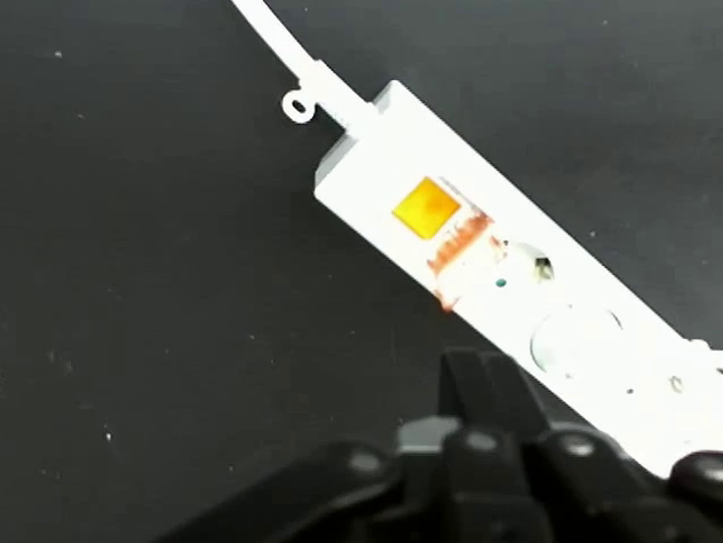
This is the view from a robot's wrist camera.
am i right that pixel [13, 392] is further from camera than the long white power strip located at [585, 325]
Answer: yep
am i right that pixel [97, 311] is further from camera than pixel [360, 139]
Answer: yep
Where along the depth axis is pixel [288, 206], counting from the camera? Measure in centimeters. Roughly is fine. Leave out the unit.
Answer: 38
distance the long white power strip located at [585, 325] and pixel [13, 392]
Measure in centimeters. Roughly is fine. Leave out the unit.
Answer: 28
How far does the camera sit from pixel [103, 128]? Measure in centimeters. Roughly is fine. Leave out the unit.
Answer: 36
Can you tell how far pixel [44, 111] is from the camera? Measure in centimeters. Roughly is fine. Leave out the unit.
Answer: 36
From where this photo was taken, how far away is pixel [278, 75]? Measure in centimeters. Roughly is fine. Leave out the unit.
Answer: 35
